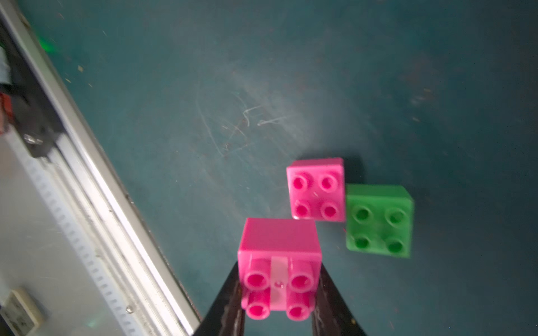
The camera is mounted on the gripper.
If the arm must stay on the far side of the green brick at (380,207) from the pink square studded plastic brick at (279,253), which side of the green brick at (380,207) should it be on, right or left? right
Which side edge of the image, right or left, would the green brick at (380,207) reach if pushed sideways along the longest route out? left
